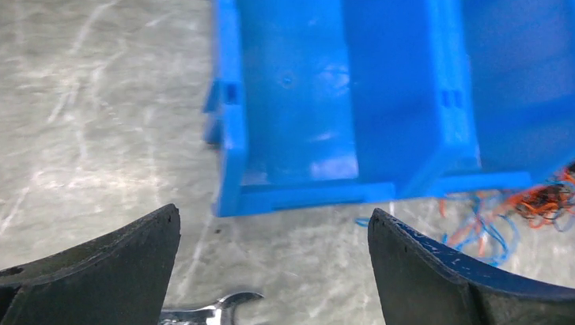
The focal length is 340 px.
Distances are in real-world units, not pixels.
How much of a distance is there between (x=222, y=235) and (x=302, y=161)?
0.09 m

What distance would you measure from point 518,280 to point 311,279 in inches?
9.41

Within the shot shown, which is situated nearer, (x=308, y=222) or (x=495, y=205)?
(x=308, y=222)

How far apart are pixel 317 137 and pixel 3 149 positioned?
0.784ft

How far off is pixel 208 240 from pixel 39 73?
0.577 ft

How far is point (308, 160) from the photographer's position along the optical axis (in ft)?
1.01

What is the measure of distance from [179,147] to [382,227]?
7.73 inches

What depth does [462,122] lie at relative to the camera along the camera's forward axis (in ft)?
0.74

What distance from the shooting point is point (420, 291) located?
9.0 cm

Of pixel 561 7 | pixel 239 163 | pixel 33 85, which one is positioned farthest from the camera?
pixel 561 7

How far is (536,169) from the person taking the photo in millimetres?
314

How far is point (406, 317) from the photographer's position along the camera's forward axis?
0.325 feet

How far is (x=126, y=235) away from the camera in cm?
10.4

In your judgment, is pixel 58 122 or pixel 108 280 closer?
pixel 108 280

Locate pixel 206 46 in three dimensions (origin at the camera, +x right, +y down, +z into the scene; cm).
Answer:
(-6.8, -9.8, 29.1)

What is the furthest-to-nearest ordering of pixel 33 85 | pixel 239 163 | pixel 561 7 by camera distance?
pixel 561 7
pixel 33 85
pixel 239 163

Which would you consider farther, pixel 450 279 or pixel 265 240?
pixel 265 240

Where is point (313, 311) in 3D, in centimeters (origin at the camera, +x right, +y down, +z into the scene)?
(2.3, 13.1, 29.6)

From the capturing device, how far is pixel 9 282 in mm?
65

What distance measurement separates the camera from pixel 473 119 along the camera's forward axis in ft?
1.23

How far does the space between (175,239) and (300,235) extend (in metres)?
0.17

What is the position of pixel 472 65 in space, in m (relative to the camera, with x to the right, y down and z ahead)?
(0.203, -0.106, 0.375)

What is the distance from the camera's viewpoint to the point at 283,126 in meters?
0.30
